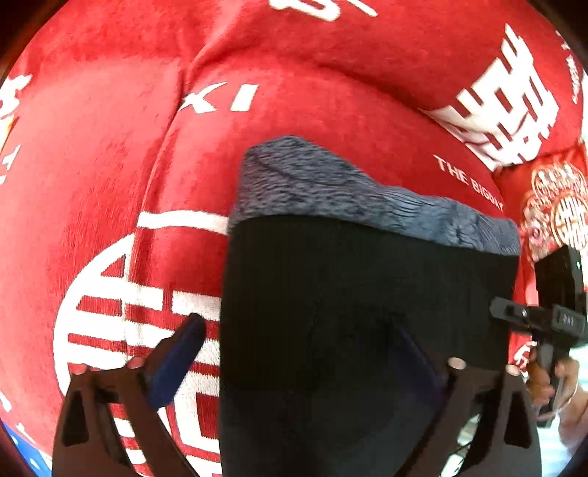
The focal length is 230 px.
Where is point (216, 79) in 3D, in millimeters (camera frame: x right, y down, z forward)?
(-90, -192, 192)

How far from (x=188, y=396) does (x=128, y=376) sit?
100 mm

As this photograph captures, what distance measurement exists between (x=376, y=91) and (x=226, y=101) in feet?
0.69

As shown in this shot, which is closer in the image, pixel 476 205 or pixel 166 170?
pixel 166 170

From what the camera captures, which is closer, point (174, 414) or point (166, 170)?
point (174, 414)

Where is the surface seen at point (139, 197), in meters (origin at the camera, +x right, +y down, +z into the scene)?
(-0.127, -0.042, 0.151)

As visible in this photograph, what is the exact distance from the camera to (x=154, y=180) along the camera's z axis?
0.16 m

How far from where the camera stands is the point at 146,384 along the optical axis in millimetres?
58

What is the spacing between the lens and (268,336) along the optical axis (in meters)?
0.12

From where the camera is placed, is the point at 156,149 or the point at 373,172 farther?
the point at 373,172

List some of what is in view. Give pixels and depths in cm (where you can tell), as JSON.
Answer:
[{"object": "red plush sofa cover", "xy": [294, 110], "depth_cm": 20.2}, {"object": "grey patterned waistband", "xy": [331, 187]}]

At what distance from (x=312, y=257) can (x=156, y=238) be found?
115 mm

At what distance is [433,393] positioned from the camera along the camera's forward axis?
6.2cm

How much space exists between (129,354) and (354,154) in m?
0.27

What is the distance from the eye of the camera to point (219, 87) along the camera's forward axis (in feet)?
0.62

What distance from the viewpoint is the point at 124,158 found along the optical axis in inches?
5.95

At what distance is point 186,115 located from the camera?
0.575ft

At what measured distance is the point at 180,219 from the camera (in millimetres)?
154
